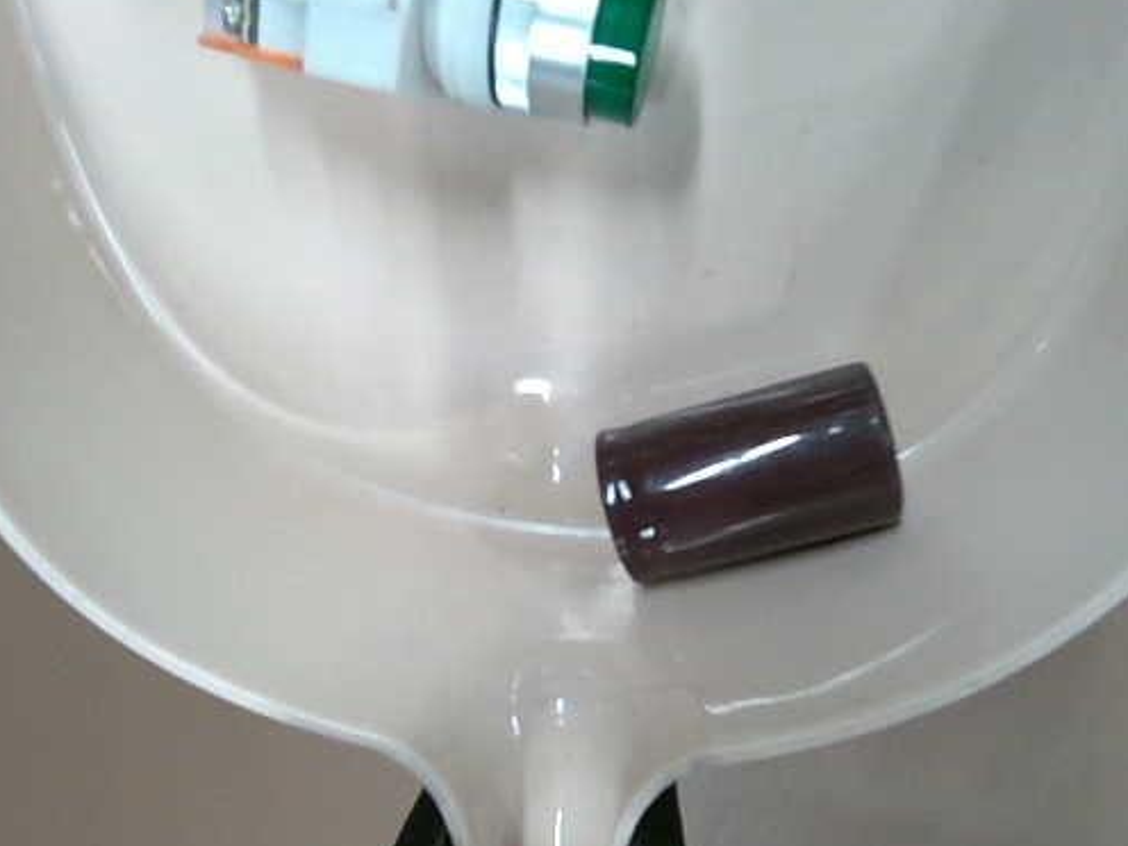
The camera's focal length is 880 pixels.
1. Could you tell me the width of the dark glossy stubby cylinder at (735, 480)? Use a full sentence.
The dark glossy stubby cylinder at (735, 480) measures 3 cm across.
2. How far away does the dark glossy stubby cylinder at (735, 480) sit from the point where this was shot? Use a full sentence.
Seen from the camera, the dark glossy stubby cylinder at (735, 480) lies at a depth of 17 cm.
